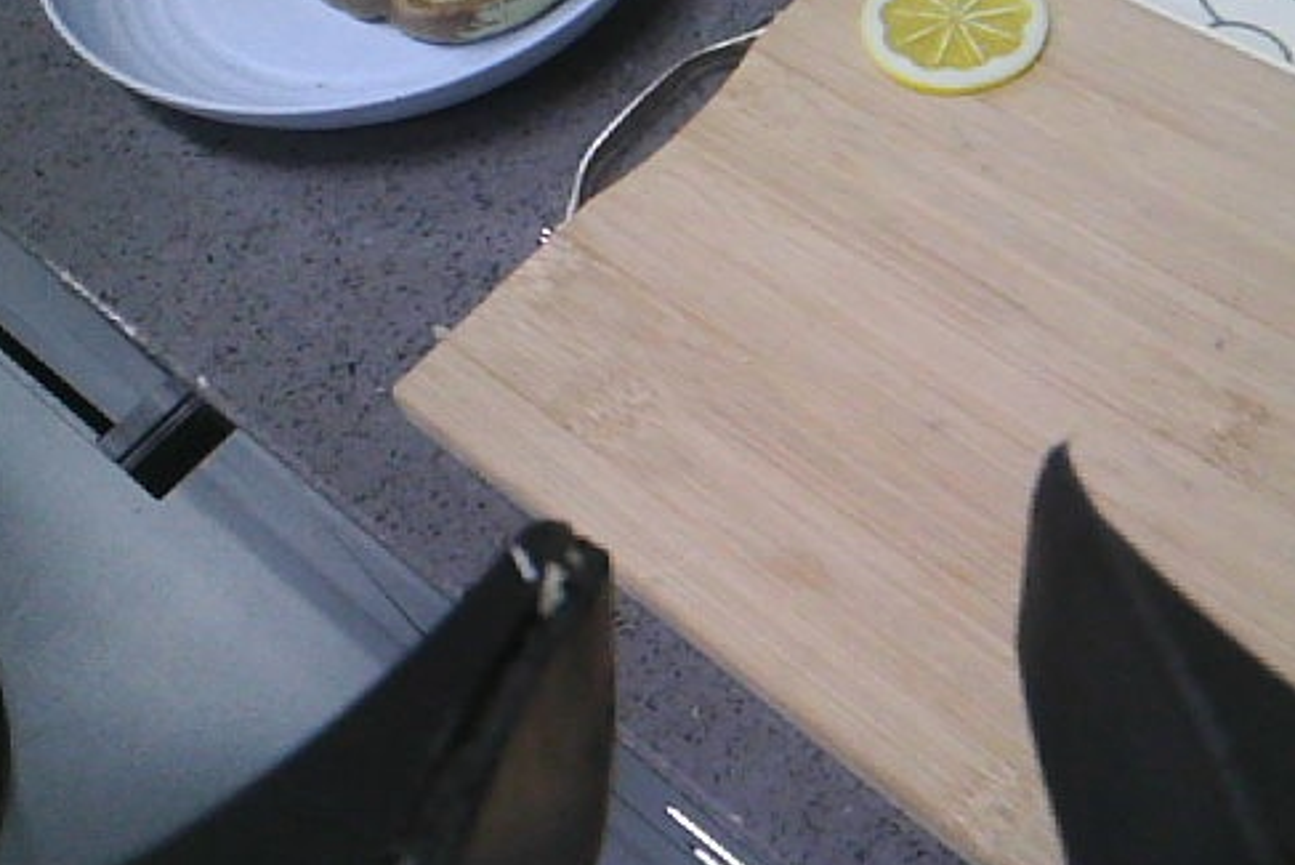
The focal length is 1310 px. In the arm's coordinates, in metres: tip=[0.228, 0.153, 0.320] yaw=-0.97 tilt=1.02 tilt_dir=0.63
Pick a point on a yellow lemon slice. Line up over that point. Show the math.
Yellow lemon slice: at (955, 25)
Where the gripper would land: below the picture
Offset right in the picture ≈ 0.041 m
Offset up in the picture ≈ 0.262 m
Picture right, in the arm's axes = (cos(yaw), sin(yaw)) = (cos(-0.97), sin(-0.97)) = (0.565, -0.825)
Picture up, in the arm's axes = (-sin(yaw), cos(yaw)) = (0.825, 0.565)
Move = offset right · picture right + offset up · picture up = 0.041 · (0.565, -0.825) + 0.262 · (0.825, 0.565) = (0.239, 0.114) m
Goal = tip + move = (0.228, 0.153) + (0.239, 0.114) = (0.467, 0.267) m
Distance to move = √(0.239² + 0.114²) = 0.265 m
Lined up before the move (within 0.02 m)? 0.265 ≥ 0.02, so no
